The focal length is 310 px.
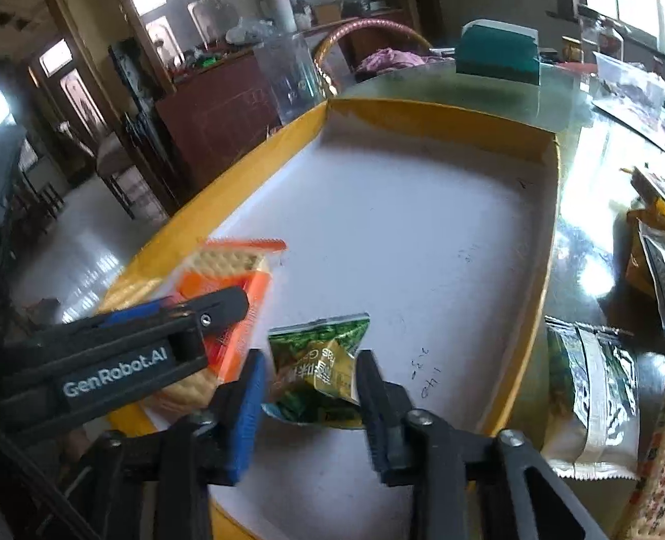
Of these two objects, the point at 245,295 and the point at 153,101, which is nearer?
the point at 245,295

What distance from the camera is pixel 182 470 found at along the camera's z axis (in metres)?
0.05

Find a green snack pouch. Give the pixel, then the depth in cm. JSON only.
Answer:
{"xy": [318, 370], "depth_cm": 11.7}

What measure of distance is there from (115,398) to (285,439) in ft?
0.29

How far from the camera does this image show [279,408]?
4.68 inches

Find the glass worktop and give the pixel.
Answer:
(582, 218)

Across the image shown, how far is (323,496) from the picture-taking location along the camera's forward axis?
0.354 feet

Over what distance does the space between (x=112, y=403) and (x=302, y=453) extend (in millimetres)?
91

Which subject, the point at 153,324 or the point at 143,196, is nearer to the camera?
the point at 153,324

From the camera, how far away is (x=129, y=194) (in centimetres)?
203.9

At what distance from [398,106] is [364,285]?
0.582 feet

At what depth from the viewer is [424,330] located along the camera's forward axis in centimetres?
15.0

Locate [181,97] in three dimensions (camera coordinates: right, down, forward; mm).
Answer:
(-526, -625, 900)

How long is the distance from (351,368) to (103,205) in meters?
3.19

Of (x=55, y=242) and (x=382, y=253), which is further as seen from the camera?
(x=55, y=242)

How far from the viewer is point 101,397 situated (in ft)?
0.18

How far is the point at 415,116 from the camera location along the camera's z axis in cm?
24.7

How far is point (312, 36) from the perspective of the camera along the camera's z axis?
1.02 m

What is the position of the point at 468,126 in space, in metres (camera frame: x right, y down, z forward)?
(0.115, -0.120, 0.224)
